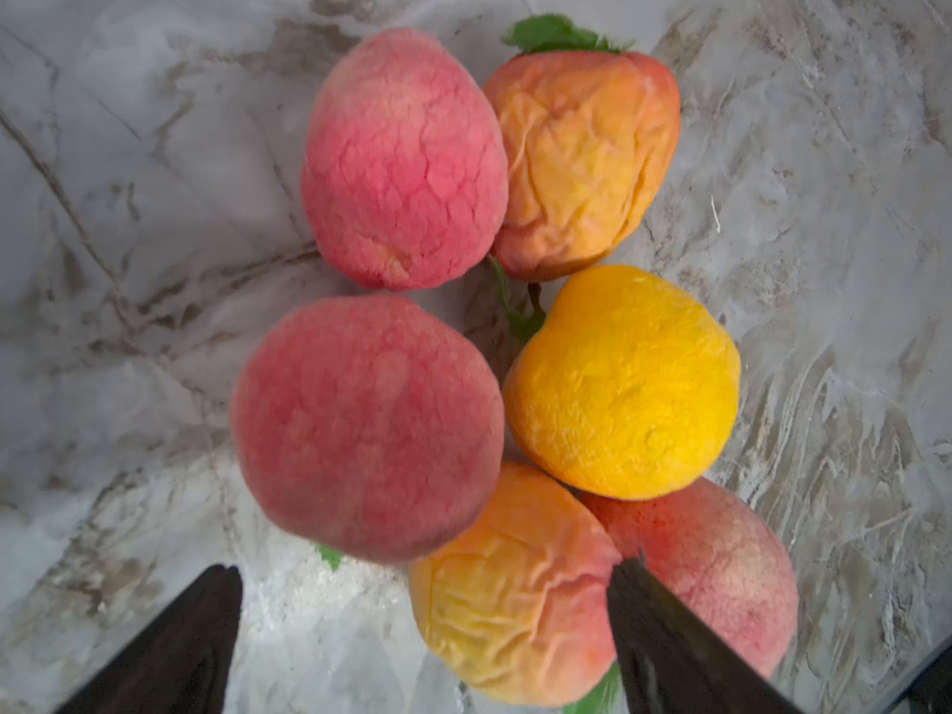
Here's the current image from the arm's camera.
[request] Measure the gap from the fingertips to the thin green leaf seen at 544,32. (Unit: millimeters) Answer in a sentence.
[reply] The gap between the jaw tips and the thin green leaf seen at 544,32 is about 151 millimeters.
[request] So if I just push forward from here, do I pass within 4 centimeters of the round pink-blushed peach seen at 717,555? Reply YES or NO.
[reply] NO
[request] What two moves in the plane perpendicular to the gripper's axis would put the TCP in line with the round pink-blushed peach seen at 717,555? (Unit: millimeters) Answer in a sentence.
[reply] In the gripper frame, pointing the fingers straight at the round pink-blushed peach seen at 717,555 calls for a shift of 88 millimeters to the right and 29 millimeters down.
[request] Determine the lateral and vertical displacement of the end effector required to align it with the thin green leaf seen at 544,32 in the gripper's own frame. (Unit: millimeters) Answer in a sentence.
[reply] To line the gripper up with the thin green leaf seen at 544,32 in its own frame, it should move 38 millimeters to the right and 103 millimeters up.
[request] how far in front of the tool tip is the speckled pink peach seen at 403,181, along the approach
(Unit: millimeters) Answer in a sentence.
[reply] The approach-axis offset between the TCP and the speckled pink peach seen at 403,181 is 44 millimeters.
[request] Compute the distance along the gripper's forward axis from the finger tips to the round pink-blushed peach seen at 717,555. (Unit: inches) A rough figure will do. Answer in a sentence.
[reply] Moving straight along its axis, the tool tip reaches the level of the round pink-blushed peach seen at 717,555 after 1 inch.
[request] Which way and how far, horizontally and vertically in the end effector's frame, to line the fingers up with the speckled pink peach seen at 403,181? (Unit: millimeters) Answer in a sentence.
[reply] The in-plane displacement from the gripper axis to the speckled pink peach seen at 403,181 amounts to 5 millimeters to the left and 70 millimeters up.
